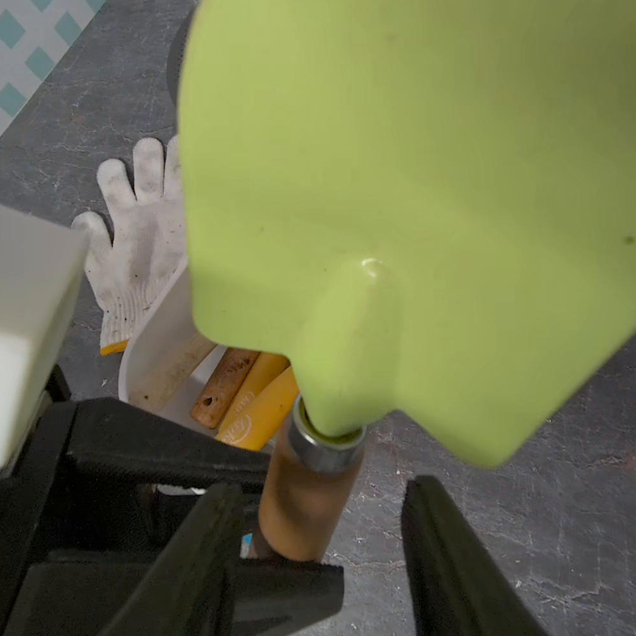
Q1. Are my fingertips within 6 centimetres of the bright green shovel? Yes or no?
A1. no

